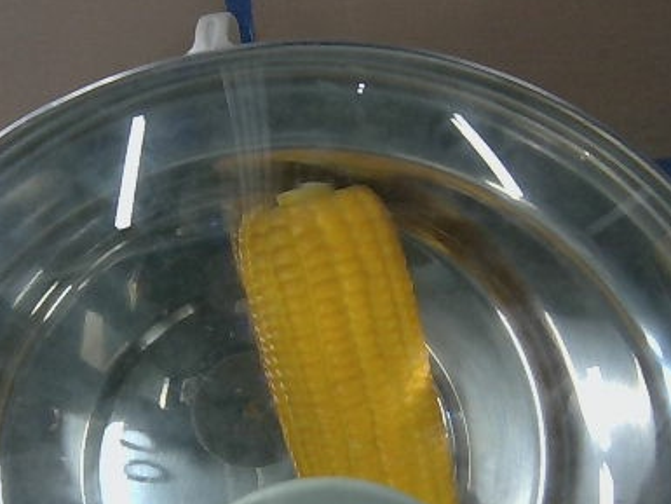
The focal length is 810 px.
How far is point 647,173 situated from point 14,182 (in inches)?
5.72

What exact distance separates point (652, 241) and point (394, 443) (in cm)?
8.7

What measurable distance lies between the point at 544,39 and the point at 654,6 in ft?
0.151

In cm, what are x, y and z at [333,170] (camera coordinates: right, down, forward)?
(-0.1, -2.1, 21.4)

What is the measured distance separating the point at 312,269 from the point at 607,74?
0.575 ft

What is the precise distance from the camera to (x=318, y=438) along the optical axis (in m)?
0.229

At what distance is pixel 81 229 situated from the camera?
0.202 metres

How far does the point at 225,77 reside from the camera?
18.9 centimetres

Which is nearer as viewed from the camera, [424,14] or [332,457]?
[332,457]

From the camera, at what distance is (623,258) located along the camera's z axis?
0.205m

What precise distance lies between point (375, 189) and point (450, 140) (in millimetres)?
30

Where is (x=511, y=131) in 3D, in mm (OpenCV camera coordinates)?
(41, -28, 196)

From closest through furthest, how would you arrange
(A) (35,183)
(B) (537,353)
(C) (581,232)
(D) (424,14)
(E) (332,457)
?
(A) (35,183) → (C) (581,232) → (E) (332,457) → (B) (537,353) → (D) (424,14)

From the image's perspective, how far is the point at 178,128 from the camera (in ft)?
0.640

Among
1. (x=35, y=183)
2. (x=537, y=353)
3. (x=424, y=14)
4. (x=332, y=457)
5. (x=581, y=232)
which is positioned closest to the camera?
(x=35, y=183)

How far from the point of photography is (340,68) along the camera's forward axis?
19.1 cm

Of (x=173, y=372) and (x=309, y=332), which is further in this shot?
(x=173, y=372)

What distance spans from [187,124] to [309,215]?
0.145 ft

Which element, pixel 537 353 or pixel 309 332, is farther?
pixel 537 353

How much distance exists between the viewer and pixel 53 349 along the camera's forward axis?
229mm

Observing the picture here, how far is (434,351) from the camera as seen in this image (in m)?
0.273

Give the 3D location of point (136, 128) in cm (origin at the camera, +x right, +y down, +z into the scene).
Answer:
(-4.7, -2.9, 19.0)

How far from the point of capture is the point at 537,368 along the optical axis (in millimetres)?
258
